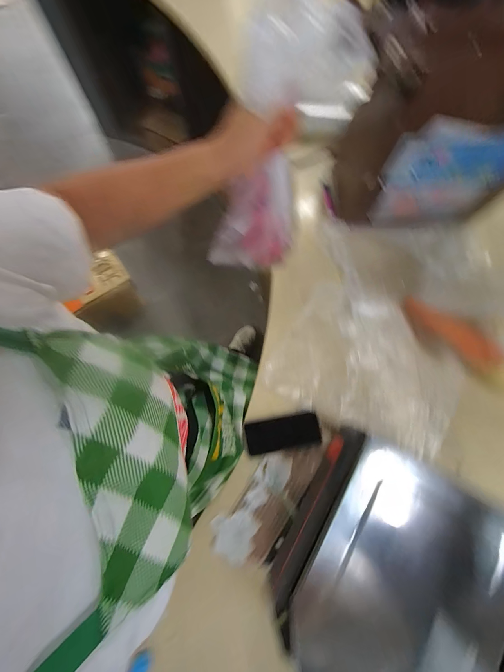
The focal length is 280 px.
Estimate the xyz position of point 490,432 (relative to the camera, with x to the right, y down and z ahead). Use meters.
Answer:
(0.551, 0.224, 0.634)

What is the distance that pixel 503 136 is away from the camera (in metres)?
0.452

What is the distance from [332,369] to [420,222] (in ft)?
1.293

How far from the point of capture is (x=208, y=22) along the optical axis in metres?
0.916

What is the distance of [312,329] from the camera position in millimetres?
635

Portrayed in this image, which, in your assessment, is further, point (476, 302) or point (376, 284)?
point (376, 284)

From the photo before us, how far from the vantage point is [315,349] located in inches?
24.58

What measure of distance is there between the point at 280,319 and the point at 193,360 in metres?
0.215

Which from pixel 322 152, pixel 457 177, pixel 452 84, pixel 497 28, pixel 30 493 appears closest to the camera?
pixel 30 493

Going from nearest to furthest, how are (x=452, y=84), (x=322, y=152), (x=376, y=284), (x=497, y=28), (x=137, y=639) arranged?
(x=137, y=639)
(x=497, y=28)
(x=452, y=84)
(x=376, y=284)
(x=322, y=152)

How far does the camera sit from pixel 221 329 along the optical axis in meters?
1.507

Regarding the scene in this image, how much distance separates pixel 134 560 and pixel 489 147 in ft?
2.388

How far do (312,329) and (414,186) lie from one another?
13.18 inches

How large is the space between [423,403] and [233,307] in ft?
3.418

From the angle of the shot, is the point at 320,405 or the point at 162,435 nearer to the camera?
the point at 162,435

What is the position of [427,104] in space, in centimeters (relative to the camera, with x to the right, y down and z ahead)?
(29.1, -38.0, 48.3)

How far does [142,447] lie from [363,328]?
20.88 inches

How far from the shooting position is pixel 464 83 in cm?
43.9

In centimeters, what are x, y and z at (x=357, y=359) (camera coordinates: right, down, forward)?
(23.4, 5.4, 61.9)

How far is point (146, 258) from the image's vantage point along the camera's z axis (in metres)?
1.359

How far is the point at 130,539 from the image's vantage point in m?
0.218

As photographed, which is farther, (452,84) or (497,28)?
(452,84)

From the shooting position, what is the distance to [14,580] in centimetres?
15.4
